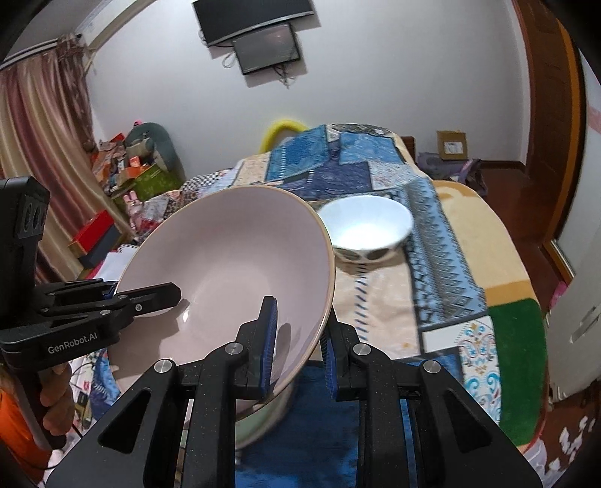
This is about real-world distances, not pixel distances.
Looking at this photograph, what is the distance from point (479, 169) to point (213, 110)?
6.237 feet

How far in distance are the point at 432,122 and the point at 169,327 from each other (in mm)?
1841

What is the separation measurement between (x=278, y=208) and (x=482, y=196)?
1.665 meters

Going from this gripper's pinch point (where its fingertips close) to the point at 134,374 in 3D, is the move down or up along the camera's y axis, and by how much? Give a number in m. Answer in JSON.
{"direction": "down", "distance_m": 0.043}

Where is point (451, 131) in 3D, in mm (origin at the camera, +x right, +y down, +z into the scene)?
(980, -730, 1063)

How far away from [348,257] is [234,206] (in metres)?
0.187

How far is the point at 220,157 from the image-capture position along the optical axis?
165.9 cm

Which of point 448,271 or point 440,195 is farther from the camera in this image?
point 440,195

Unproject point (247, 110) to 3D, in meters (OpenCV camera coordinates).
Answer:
(-0.323, -0.973, 1.406)

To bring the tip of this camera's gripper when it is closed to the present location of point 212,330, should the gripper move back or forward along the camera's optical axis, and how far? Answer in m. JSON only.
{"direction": "forward", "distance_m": 0.023}

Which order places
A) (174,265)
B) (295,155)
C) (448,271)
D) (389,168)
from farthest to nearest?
1. (295,155)
2. (389,168)
3. (448,271)
4. (174,265)

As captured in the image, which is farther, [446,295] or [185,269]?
[446,295]

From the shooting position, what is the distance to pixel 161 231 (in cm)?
16.6

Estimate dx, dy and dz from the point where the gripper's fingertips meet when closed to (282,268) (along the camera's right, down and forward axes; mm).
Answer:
(-8, -24, 17)

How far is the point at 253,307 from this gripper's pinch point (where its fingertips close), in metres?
0.037

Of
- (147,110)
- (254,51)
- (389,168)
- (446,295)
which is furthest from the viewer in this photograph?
(147,110)

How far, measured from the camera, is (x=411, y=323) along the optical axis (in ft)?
0.736

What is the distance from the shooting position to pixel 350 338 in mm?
84

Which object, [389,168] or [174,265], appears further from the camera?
[389,168]

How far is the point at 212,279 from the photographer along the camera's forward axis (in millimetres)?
175

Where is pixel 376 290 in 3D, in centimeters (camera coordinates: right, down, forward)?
(10.0, 5.0, 26.7)

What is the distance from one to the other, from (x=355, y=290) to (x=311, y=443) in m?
0.182

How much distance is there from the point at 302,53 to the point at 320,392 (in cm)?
166.3

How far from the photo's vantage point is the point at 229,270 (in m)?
0.174

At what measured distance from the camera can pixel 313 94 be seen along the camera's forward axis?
129.3 centimetres

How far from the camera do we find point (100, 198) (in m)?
1.319

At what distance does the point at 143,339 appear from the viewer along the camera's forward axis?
134mm
